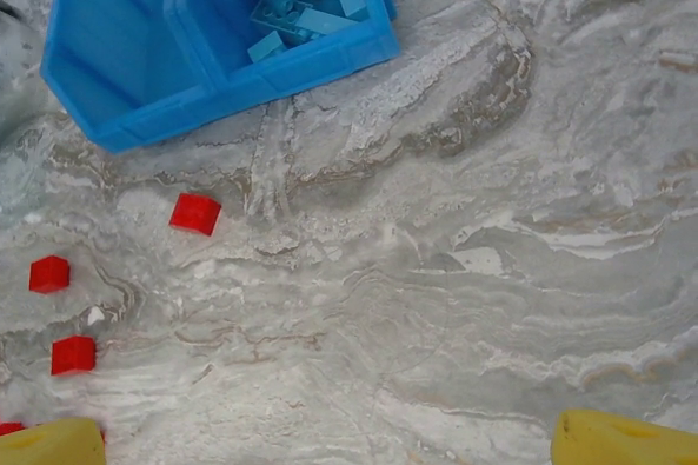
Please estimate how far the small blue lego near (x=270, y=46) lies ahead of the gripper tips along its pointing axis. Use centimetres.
38.4 cm more.
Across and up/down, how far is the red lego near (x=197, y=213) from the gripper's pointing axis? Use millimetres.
Move the gripper 112 mm to the left and 64 mm down.
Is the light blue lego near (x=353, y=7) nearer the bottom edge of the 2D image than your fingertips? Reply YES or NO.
NO.
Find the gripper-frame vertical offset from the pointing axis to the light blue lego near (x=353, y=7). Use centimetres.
Shift 10.1 cm up.
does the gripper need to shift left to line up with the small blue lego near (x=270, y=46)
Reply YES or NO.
YES.
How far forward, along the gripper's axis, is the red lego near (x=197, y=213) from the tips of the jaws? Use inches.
Something like 12.6 in.
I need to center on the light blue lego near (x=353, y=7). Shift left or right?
My answer: right.
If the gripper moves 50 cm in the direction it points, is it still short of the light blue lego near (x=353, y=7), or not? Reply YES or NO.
NO.
